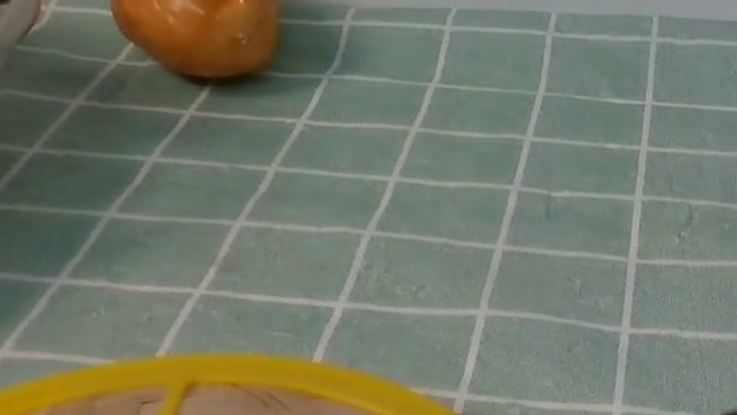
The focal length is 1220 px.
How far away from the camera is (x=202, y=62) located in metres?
0.535

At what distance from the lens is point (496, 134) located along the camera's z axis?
48.9 cm

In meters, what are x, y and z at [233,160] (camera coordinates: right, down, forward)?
(-0.052, -0.018, 0.491)

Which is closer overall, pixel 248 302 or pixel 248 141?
pixel 248 302

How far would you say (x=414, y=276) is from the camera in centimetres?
41.1

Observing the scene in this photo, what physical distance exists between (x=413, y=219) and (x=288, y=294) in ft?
0.187

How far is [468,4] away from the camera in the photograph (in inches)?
23.17

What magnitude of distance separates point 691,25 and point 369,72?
0.152 meters

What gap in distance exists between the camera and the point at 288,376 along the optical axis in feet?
1.133

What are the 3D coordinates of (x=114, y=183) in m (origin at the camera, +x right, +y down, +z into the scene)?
(-0.094, -0.009, 0.483)

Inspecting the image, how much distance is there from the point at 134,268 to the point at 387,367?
0.346 feet

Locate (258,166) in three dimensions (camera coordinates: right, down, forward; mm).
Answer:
(-41, -16, 485)

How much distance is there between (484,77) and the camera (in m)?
0.533

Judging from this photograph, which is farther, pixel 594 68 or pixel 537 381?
pixel 594 68

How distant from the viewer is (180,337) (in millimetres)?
395

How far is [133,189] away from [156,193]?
1.1 centimetres

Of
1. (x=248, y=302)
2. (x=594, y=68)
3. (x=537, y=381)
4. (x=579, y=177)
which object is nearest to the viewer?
(x=537, y=381)

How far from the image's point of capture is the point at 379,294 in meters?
0.405

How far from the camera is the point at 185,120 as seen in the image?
52.2 cm

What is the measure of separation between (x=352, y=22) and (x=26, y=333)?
0.247 metres

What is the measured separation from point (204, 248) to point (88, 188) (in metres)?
0.067

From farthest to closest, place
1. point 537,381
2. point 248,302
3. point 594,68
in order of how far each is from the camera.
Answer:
point 594,68 > point 248,302 > point 537,381
